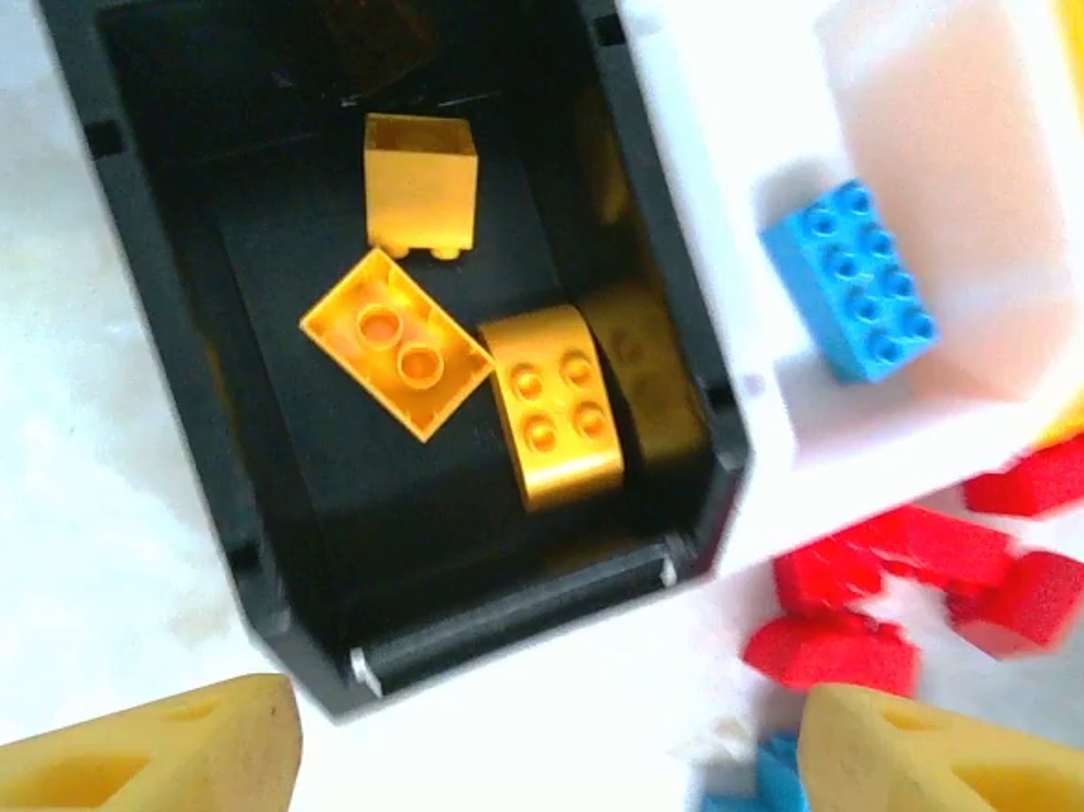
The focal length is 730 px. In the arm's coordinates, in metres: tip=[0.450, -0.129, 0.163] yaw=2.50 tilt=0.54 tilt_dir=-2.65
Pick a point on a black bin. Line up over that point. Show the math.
Black bin: pixel (208, 424)
Spot straight below the gripper: (442, 572)
Offset right in the picture ≈ -0.056 m
Offset up in the picture ≈ 0.041 m
Picture right, in the arm's axes = (cos(yaw), sin(yaw)) = (cos(2.50), sin(2.50)) = (-0.801, 0.598)
Picture up, in the arm's axes = (-sin(yaw), cos(yaw)) = (-0.598, -0.801)
Move = offset right × picture right + offset up × picture up = -0.056 × (-0.801, 0.598) + 0.041 × (-0.598, -0.801) = (0.020, -0.066) m
Goal = tip + move = (0.450, -0.129) + (0.020, -0.066) = (0.470, -0.195) m
Length of the move = √(0.020² + (-0.066)²) = 0.069 m
Lined up before the move (within 0.02 m)? 0.069 ≥ 0.02, so no
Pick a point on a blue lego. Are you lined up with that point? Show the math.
Blue lego: pixel (851, 280)
Spot straight below the gripper: (442, 572)
Offset right in the picture ≈ 0.133 m
Offset up in the picture ≈ 0.097 m
Picture right, in the arm's axes = (cos(yaw), sin(yaw)) = (cos(2.50), sin(2.50)) = (-0.801, 0.598)
Picture up, in the arm's axes = (-sin(yaw), cos(yaw)) = (-0.598, -0.801)
Move = offset right × picture right + offset up × picture up = 0.133 × (-0.801, 0.598) + 0.097 × (-0.598, -0.801) = (-0.165, 0.002) m
Goal = tip + move = (0.450, -0.129) + (-0.165, 0.002) = (0.285, -0.127) m
Length of the move = √((-0.165)² + 0.002²) = 0.165 m
Lined up (within 0.02 m)? 0.165 ≥ 0.02, so no
